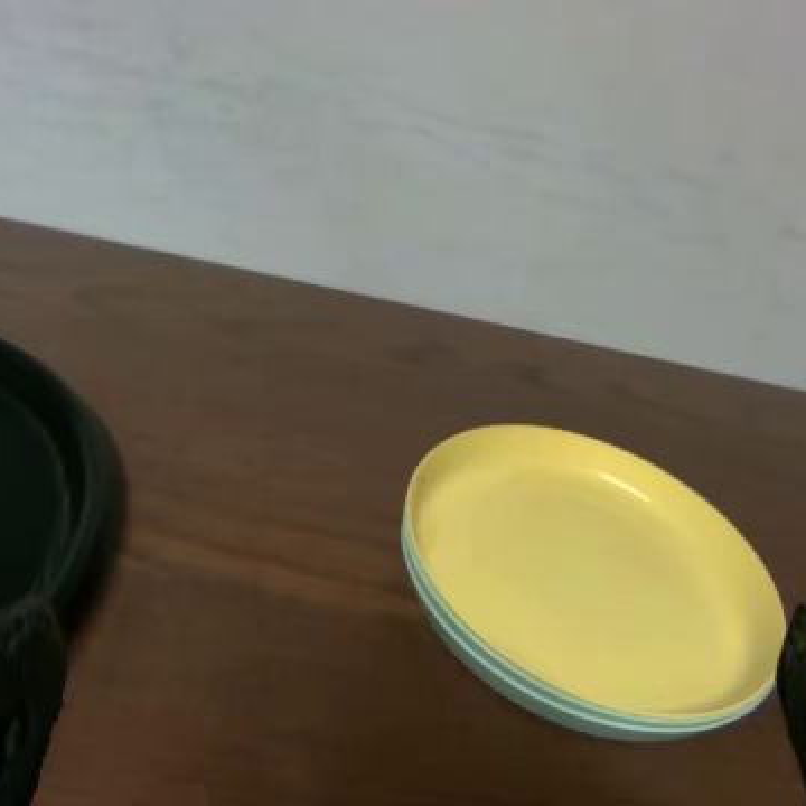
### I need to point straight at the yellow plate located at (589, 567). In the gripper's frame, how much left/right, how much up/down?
3.4 in to the right and 6.2 in down

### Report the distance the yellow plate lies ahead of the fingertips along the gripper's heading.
8.9 in

